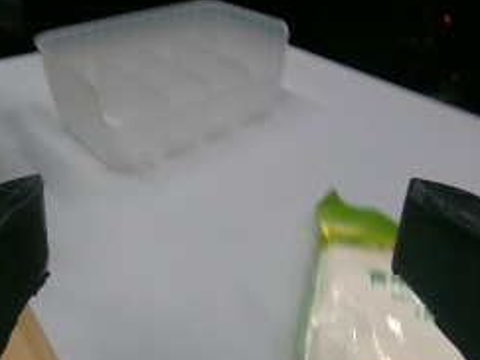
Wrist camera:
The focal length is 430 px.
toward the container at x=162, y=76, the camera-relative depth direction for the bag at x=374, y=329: farther
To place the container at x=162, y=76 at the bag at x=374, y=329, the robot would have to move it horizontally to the right in the image.
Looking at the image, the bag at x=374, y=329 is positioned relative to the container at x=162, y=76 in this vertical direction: down.
